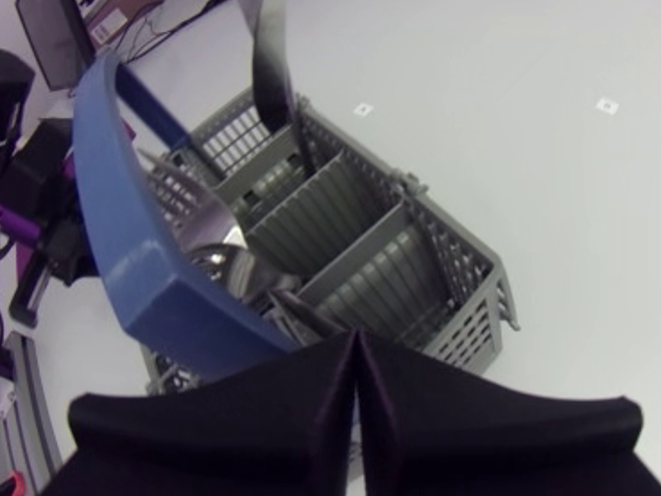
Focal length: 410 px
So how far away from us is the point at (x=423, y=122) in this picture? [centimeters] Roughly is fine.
About 35 cm.

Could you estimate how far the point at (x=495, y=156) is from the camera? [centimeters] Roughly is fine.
That's 30 cm.

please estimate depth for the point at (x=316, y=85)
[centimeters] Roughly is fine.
I'd say 45 cm.

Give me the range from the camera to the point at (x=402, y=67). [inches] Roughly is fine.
16 in or so.

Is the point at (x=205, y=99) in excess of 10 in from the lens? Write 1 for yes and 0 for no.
1

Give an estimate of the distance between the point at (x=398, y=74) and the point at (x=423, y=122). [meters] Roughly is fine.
About 0.09 m.

